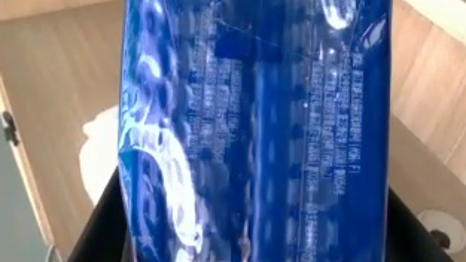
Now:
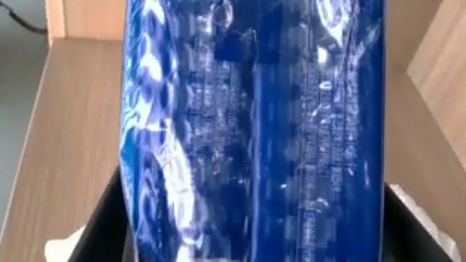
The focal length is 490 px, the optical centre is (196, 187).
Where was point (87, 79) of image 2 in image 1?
[28, 49]
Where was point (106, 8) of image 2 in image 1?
out of view
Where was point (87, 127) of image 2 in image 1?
[46, 80]
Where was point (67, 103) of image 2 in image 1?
[23, 69]
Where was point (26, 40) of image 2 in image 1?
out of view
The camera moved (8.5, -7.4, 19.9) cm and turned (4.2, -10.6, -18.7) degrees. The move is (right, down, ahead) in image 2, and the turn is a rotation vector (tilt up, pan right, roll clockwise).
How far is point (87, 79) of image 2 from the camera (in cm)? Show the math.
Same point in image 1: (28, 49)
Lens distortion: small
With the camera's turn undone = (28, 49) rotated by (-4.2, 10.6, 18.7) degrees = (169, 61)
Shift in x = 169 - 87 = 82 px
Pixels from centre = 169 - 196 = -27 px
Depth = (focal length * move right - pixels from centre * move ahead) / shift = (490 * 8.5 - (-27) * 19.9) / 82 = (4165 - (-537.3)) / 82 = 4702.3 / 82 = 57.3 cm
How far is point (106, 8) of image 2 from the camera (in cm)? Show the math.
Same point in image 1: out of view, so can't triangulate
Depth by eye ≈ 60.7 cm
